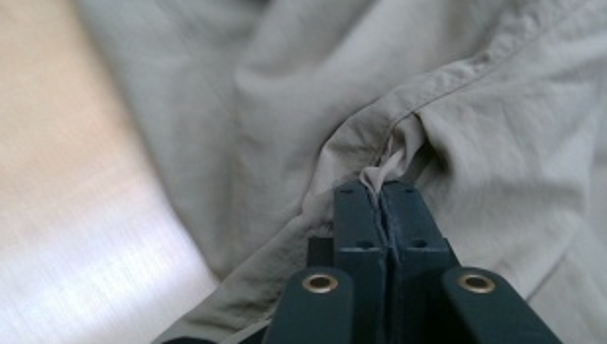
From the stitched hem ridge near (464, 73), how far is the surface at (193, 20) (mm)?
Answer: 105 mm
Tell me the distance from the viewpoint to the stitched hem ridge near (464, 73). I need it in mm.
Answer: 132 mm
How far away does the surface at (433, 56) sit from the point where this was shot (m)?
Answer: 0.154 m
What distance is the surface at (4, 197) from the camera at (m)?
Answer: 0.134 m
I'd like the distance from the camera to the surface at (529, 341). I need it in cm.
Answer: 5.5 cm
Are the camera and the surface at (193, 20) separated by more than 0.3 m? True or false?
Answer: false
